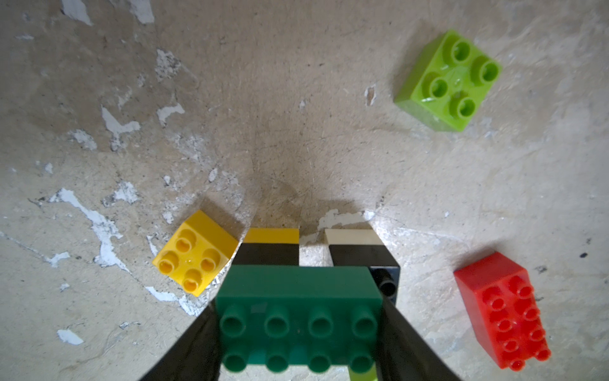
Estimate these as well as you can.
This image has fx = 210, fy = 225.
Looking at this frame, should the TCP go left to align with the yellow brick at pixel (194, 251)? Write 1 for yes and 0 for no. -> 1
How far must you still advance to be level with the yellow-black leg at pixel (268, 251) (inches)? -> 0.8 inches
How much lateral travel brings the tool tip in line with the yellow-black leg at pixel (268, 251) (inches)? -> 0.7 inches to the left
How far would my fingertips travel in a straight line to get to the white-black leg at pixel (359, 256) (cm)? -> 3.6 centimeters
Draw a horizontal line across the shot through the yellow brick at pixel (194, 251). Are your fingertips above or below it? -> below
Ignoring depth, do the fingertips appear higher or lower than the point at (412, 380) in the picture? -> higher
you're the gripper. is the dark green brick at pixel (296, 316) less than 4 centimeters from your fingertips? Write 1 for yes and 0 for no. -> 1
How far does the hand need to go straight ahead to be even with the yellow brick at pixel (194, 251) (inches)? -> 1.1 inches
